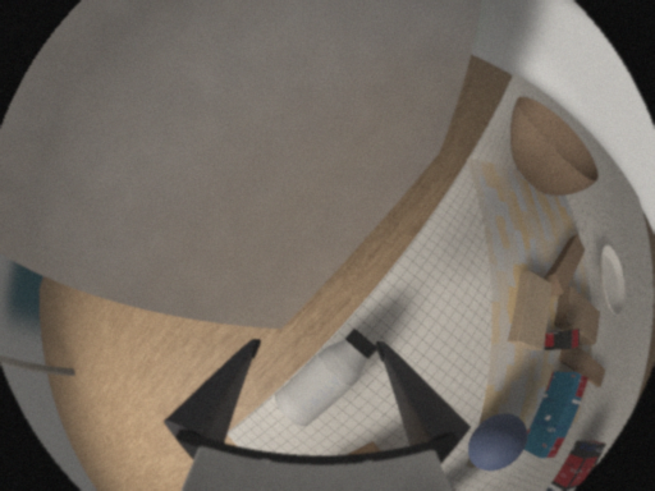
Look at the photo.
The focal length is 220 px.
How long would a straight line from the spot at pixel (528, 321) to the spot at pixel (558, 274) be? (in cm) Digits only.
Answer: 9.0
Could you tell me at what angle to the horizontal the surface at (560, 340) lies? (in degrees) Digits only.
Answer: 90
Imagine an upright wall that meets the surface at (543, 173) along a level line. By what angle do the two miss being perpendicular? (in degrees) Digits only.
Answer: 68
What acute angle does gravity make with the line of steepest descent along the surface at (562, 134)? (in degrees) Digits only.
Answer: 11
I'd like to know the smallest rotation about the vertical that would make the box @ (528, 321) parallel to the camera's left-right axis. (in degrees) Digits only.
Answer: 64
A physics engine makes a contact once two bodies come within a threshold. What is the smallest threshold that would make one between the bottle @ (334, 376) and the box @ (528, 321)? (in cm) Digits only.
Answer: 16.1
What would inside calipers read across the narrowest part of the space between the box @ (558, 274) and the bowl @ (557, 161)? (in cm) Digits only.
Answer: 6.5
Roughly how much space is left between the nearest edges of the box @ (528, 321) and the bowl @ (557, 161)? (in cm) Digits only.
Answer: 15.1
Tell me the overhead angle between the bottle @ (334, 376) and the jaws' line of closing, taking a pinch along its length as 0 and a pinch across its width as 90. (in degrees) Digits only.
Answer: 47
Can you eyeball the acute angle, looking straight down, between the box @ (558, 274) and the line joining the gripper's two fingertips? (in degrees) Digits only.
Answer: 28
